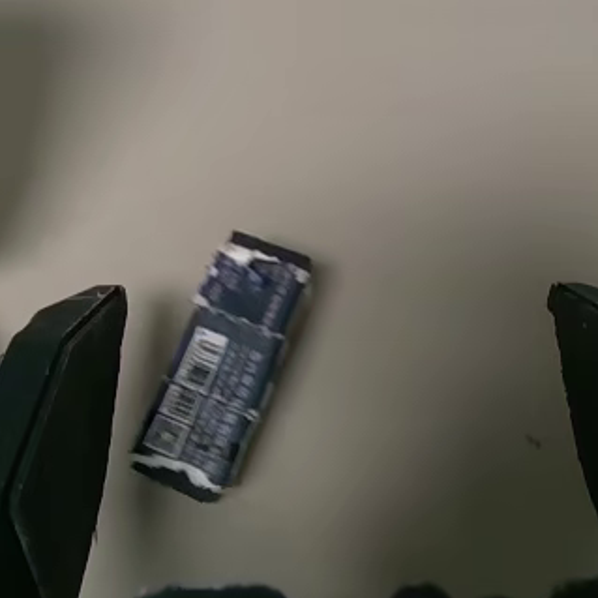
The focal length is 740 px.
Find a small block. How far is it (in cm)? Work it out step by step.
Position in the image: (222, 364)
Opposite edges: (176, 489), (275, 244)
Size in pixels = sqrt((275 - 176)^2 + (489 - 244)^2) = 264 px
Physical size: about 4.3 cm
Distance = focal length * physical size / size in pixels = 740 * 4.3 / 264 = 12.1 cm
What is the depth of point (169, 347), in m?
0.134
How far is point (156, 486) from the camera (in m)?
0.127
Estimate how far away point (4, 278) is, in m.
0.139
